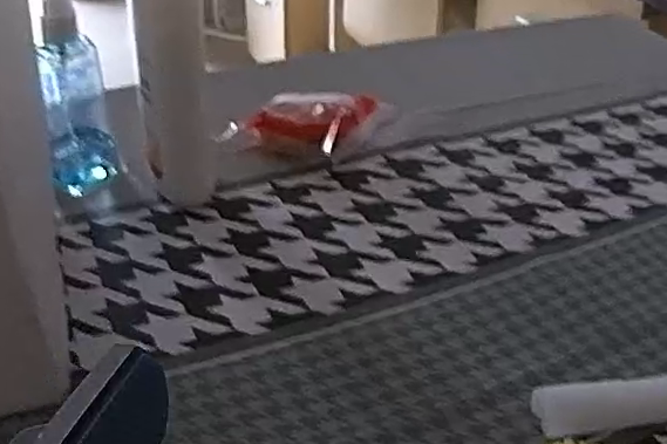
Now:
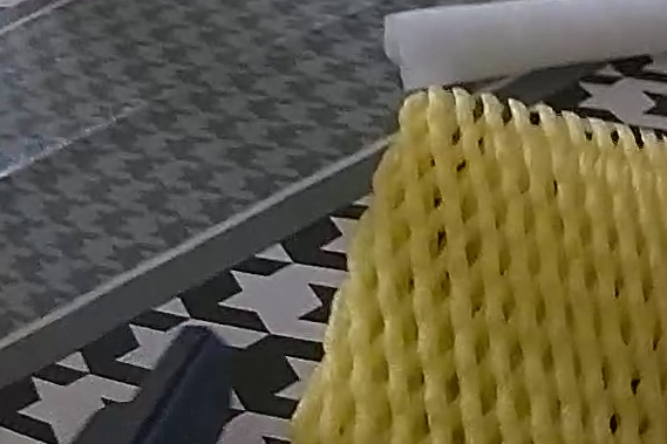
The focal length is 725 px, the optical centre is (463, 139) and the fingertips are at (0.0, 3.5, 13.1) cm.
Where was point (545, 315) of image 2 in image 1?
out of view
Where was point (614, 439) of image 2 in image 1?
out of view
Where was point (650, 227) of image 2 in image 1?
out of view
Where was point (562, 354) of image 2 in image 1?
out of view
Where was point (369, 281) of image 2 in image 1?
out of view
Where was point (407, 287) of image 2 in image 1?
out of view
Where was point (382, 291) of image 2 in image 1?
out of view
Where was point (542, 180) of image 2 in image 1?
out of view
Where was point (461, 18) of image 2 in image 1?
[581, 392]
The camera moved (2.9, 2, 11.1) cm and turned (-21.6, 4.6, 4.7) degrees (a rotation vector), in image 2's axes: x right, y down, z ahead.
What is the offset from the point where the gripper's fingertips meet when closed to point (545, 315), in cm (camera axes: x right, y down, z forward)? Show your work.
In image 1: out of view, so can't triangulate
Depth by eye ≈ 12.6 cm
Right of the camera = (x − centre x) × depth / focal length = (545 − 463) × 12.6 / 725 = 1.4 cm
Down from the camera = (y − centre y) × depth / focal length = (315 − 139) × 12.6 / 725 = 3.1 cm
Offset = (right, down, depth) − fingertips = (1.4, 3.1, 12.6) − (0.0, 3.5, 13.1) = (1.4, -0.4, -0.5) cm
Between the fingers? yes
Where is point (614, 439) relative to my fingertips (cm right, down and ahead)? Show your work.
In image 1: out of view, so can't triangulate
Depth by eye ≈ 11.1 cm
Right of the camera ≈ 2.5 cm
Down from the camera ≈ 5.0 cm
Offset = (right, down, depth) − fingertips = (2.5, 5.0, 11.1) − (0.0, 3.5, 13.1) = (2.5, 1.5, -2.0) cm
Between the fingers? maybe
